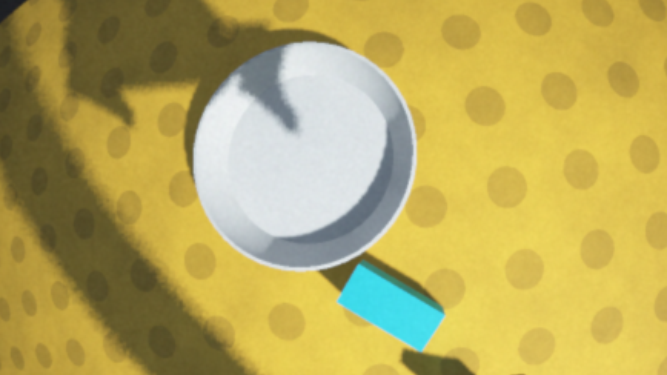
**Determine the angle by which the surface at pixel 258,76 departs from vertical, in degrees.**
30 degrees

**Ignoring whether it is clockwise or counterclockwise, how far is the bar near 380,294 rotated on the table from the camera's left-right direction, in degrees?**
30 degrees

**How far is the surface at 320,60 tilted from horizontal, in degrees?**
60 degrees

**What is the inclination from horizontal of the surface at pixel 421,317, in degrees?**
0 degrees

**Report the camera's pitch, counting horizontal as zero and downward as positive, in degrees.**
79 degrees

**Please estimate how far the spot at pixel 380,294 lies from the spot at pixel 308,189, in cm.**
8 centimetres

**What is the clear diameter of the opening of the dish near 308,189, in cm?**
14 centimetres

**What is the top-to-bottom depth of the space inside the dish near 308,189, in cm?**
2 centimetres

